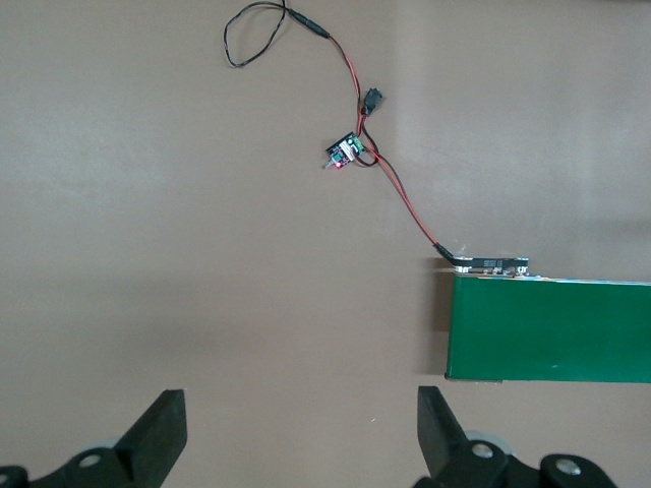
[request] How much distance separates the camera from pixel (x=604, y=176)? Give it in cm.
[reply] 61.6 centimetres
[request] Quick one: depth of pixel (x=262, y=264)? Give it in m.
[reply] 0.611 metres
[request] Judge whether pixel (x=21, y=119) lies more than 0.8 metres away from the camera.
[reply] nope
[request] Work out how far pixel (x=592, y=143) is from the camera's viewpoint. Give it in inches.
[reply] 24.0 inches
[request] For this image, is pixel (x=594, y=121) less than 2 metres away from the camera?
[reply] yep
